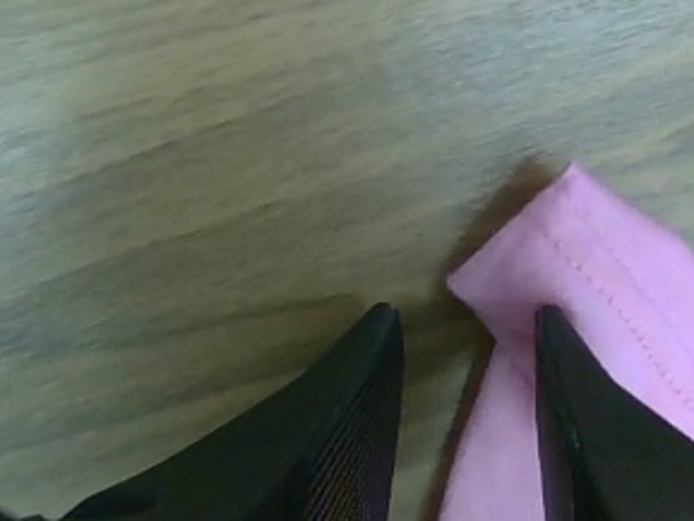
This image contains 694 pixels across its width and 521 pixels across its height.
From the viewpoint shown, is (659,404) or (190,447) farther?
(659,404)

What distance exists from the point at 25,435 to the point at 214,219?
0.043 metres

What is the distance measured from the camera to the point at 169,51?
141 mm

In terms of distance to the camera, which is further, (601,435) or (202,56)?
(202,56)

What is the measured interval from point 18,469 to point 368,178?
68 mm

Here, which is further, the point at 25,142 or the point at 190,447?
the point at 25,142

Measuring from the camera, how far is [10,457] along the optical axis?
5.95 inches

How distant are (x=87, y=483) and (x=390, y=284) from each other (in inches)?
2.18

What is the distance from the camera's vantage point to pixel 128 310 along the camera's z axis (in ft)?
0.489

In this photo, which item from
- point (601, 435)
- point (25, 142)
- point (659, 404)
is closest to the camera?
point (601, 435)

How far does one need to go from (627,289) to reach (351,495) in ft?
0.244

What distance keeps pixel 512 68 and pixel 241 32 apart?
4.3 cm

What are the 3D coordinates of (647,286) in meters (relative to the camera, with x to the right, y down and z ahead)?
(0.052, 0.005, 0.157)

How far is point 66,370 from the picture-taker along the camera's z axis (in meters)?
0.150

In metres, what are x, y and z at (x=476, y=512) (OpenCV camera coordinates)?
(0.023, 0.044, 0.166)

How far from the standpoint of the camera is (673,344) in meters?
0.160

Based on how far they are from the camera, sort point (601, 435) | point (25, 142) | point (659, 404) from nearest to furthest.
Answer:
1. point (601, 435)
2. point (25, 142)
3. point (659, 404)

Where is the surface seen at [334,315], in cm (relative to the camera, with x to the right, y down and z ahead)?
(-0.1, 0.9, 15.4)

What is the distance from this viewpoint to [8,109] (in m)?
0.140

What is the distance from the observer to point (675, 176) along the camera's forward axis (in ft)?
0.519

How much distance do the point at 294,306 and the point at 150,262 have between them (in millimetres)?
23

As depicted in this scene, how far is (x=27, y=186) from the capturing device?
0.143 metres

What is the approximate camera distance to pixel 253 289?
0.496ft
